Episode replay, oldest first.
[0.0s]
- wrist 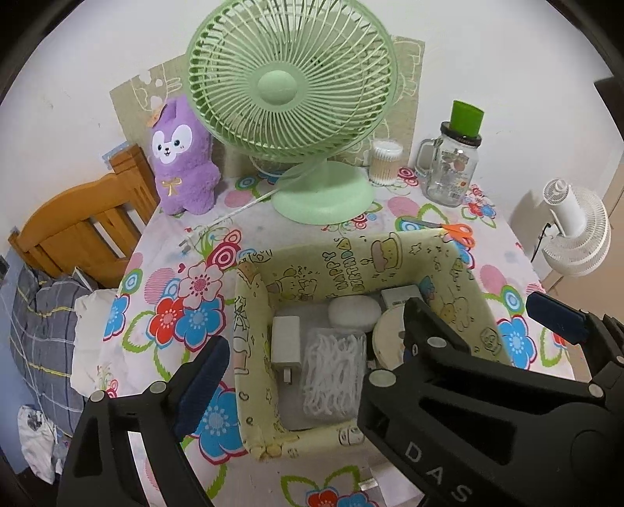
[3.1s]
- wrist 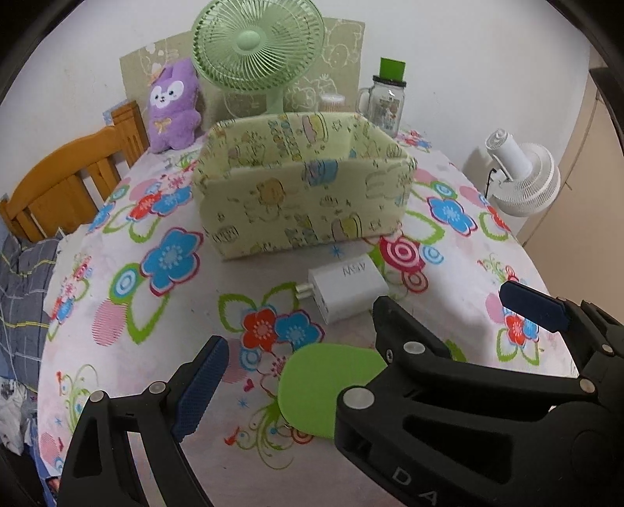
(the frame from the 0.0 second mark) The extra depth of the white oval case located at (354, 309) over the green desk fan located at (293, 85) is 0.085m.
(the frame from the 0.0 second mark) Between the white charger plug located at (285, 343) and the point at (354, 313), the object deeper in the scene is the point at (354, 313).
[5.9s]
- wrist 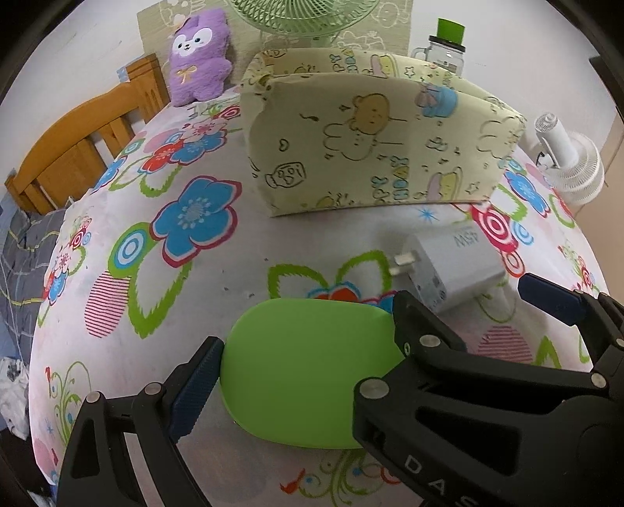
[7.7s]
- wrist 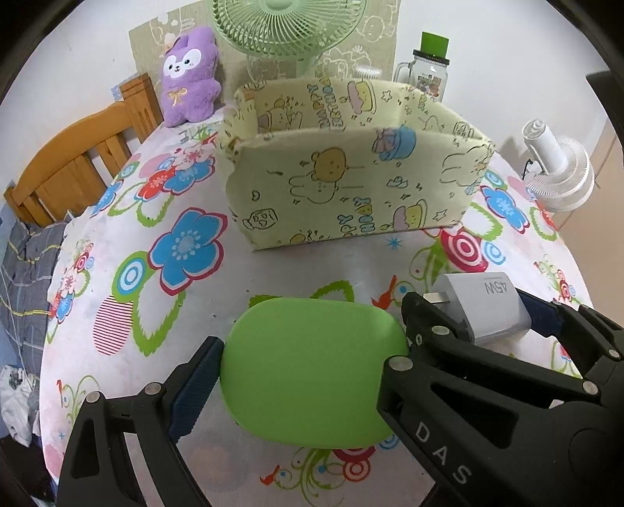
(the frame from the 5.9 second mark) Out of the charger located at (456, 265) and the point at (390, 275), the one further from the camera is the point at (390, 275).
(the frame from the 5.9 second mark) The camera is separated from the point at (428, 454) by 0.036m.
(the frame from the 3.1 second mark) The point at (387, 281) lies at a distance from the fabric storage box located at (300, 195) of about 0.116m.
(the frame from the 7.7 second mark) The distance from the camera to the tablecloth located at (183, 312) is 0.163m.
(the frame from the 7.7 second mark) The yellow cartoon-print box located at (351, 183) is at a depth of 0.138m.
